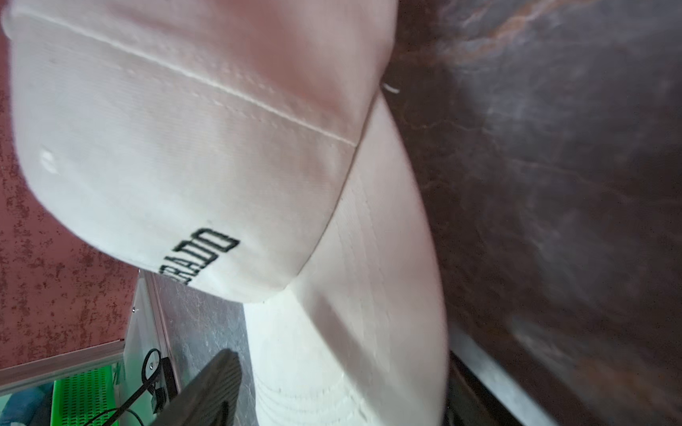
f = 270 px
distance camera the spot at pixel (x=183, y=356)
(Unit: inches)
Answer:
About 12.9 in from the camera.
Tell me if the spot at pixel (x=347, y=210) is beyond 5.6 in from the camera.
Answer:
no
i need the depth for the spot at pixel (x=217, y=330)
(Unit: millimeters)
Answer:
Maybe 262 mm.
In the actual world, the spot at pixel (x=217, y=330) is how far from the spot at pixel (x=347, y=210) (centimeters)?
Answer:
That's roughly 23.2 cm.
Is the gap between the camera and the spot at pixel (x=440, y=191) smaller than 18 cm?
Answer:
yes
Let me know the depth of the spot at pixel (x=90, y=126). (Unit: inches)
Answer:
Looks like 2.9 in.
